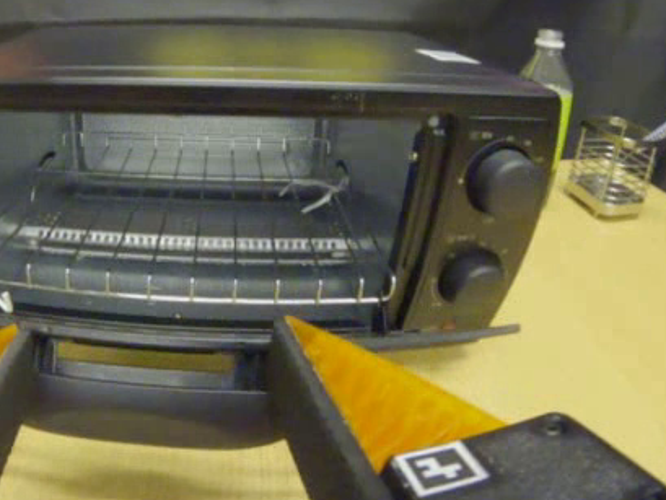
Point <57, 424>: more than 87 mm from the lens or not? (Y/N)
Y
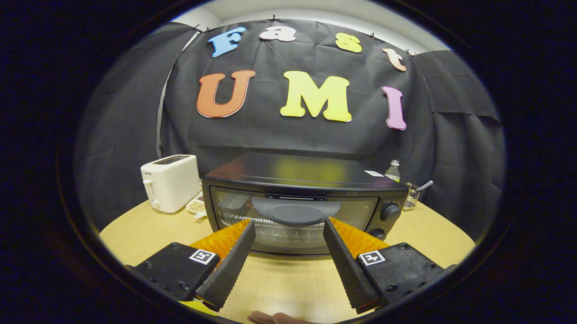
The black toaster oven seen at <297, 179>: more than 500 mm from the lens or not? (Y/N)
N
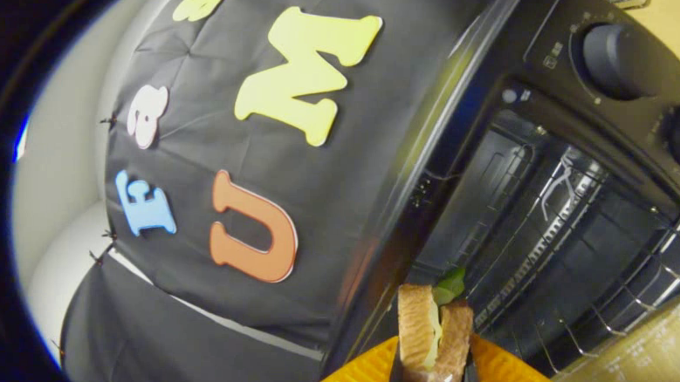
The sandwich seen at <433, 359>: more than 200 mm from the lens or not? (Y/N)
N
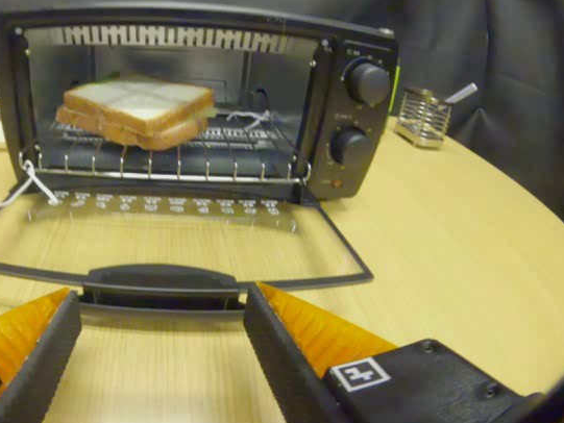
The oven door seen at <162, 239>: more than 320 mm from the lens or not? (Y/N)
N
